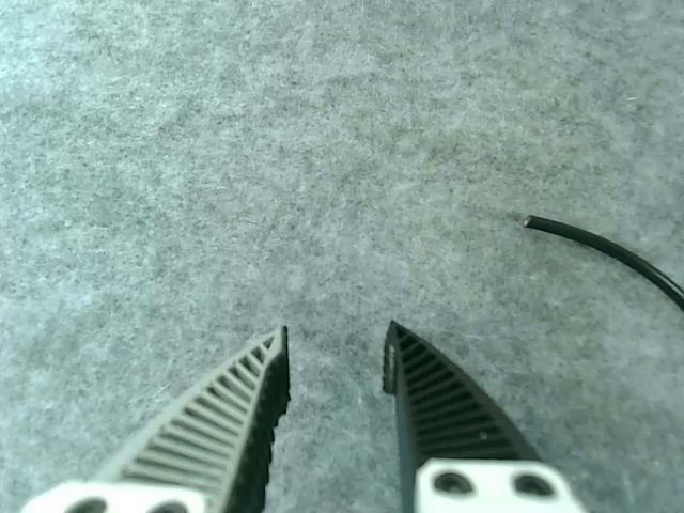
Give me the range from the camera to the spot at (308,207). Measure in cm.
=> 16.8 centimeters
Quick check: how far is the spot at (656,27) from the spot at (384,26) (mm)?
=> 109 millimeters
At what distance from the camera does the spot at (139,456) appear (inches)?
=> 3.2 inches
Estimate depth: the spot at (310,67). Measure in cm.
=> 18.3 centimeters
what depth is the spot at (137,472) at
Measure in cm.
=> 7.9 centimeters
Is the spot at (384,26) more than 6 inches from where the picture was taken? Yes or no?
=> yes
